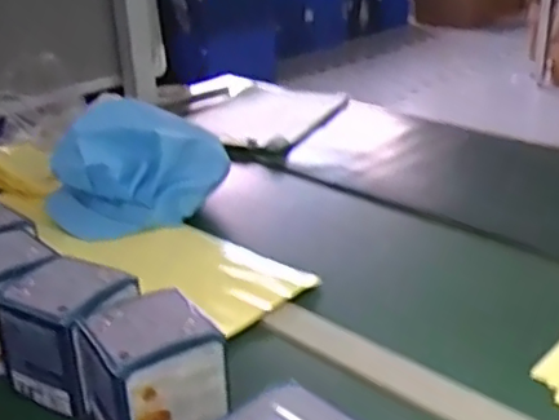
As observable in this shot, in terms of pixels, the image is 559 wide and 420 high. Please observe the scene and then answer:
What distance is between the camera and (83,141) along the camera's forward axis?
89.9cm

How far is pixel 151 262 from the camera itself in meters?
0.890

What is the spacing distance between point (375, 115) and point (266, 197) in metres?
0.292

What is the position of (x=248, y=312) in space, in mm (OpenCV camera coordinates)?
(-29, 96, 695)

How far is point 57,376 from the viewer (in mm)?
564

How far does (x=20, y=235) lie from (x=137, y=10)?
0.702 metres

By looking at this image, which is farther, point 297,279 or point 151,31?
point 151,31

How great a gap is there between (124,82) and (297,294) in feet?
2.352

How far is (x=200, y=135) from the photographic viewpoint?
101.9cm

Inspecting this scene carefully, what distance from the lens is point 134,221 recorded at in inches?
34.20

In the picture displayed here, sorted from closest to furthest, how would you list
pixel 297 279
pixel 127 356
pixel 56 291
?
pixel 127 356
pixel 56 291
pixel 297 279

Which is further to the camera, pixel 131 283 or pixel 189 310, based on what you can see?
pixel 131 283

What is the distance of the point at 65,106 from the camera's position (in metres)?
1.183

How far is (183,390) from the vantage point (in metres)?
0.515

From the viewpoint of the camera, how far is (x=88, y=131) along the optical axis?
903 mm

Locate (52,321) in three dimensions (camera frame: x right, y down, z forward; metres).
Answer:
(-0.164, 0.080, 0.537)

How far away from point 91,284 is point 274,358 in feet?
0.581

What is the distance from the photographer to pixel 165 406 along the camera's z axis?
51.1cm

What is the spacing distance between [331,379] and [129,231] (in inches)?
13.03

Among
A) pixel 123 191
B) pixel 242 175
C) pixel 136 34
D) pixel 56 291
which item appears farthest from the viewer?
pixel 136 34

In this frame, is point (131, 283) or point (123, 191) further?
point (123, 191)

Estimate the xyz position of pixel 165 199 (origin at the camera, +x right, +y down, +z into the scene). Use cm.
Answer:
(-13.6, -1.3, 88.6)

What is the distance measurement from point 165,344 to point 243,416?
0.098 metres
